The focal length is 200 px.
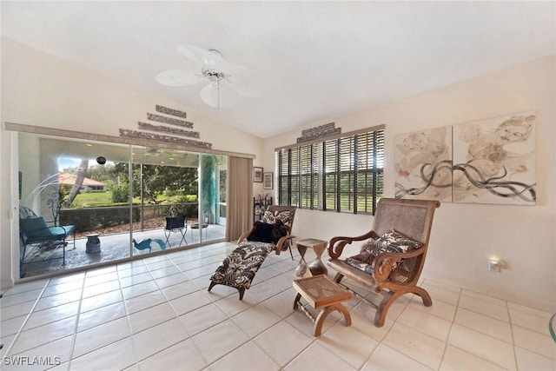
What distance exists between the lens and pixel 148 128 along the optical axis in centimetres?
369

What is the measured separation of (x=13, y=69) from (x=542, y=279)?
6705mm

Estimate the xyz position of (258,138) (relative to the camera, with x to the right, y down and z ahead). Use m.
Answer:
(-0.52, -1.24, 5.39)

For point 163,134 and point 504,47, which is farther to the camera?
point 163,134

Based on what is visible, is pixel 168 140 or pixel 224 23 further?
pixel 168 140

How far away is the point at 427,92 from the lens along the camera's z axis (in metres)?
2.85

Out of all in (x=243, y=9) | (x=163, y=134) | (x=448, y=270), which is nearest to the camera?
(x=243, y=9)

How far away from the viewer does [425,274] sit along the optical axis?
290 cm

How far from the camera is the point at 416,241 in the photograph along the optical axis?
7.25ft

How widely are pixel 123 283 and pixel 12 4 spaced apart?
330 cm

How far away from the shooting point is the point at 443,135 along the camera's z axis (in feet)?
8.86

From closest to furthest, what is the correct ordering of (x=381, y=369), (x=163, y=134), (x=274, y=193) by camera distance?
(x=381, y=369)
(x=163, y=134)
(x=274, y=193)

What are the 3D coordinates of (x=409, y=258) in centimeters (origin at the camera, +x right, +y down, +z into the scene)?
(144, 80, 222)

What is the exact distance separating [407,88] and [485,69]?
2.49 ft

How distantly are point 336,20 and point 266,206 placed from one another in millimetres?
3946

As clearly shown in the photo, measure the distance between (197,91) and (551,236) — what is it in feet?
16.1

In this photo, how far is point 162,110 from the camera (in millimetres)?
3824

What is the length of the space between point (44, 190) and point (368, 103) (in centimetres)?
514

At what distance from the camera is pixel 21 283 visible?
276 cm

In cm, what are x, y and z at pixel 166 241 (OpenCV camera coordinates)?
(-231, 117, 421)

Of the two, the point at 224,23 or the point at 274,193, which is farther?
the point at 274,193

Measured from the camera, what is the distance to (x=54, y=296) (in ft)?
7.99

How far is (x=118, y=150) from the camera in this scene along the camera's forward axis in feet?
11.8
